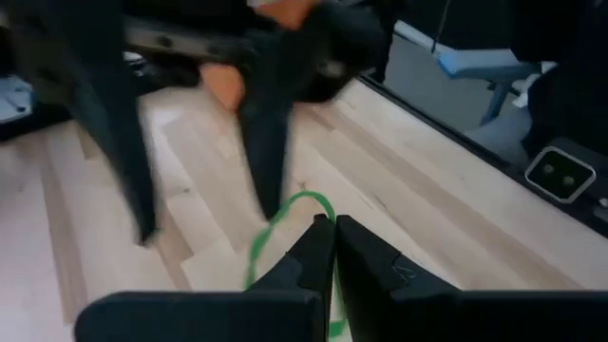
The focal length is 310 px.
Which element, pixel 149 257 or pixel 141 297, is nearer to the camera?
pixel 141 297

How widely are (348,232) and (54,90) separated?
11.7 centimetres

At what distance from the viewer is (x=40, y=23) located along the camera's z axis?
0.300 ft

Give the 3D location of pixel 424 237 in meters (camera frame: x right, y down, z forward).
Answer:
(0.105, 0.057, 0.275)

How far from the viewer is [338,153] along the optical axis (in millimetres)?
350

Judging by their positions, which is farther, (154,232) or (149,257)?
(149,257)

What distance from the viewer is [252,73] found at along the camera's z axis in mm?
144

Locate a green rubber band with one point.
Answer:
(302, 201)

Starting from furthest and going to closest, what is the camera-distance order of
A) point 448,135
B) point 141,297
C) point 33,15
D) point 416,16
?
point 416,16, point 448,135, point 33,15, point 141,297

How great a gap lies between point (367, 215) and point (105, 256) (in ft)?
0.771

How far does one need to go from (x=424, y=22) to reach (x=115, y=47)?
9.035ft

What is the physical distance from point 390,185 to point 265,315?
0.295 meters

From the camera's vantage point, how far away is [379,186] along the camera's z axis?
316mm

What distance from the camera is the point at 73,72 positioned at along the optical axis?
0.092 m

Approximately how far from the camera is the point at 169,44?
4.99 inches

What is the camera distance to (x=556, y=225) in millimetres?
281

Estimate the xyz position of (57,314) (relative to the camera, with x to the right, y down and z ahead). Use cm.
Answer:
(-18.9, 10.7, 23.1)

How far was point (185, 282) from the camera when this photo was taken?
24.8 centimetres
